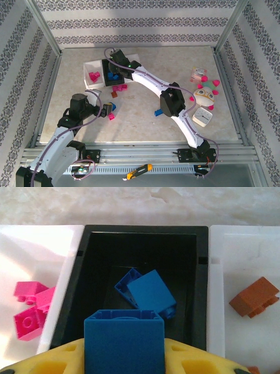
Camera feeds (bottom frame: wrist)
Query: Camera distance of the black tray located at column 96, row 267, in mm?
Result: 213
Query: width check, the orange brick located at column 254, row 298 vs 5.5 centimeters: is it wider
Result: No.
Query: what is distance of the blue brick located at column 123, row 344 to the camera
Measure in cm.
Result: 7
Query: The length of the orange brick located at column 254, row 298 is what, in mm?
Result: 42
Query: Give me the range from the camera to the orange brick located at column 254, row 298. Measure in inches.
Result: 7
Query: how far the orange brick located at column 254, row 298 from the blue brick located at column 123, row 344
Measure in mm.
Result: 162
